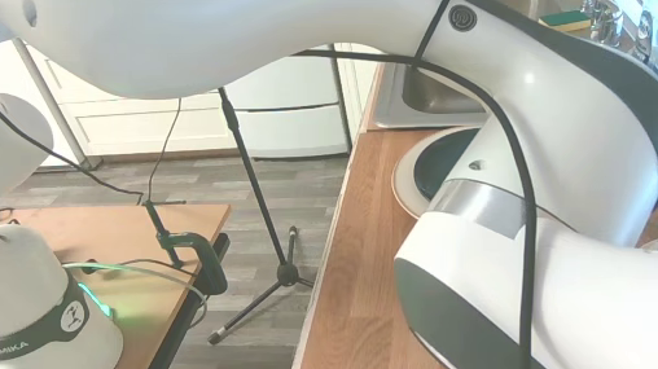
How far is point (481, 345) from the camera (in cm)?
19.7
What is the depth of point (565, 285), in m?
0.185
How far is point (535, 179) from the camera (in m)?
0.219
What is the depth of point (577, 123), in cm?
23.2
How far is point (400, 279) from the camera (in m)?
0.227
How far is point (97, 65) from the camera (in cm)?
22.6
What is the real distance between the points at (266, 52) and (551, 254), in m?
0.172
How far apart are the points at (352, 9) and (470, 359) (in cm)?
17.4
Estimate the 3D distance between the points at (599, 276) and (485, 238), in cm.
4.5
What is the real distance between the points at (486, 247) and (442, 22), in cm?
11.6
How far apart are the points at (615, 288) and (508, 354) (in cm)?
4.9
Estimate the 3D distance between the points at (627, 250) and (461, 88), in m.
0.139
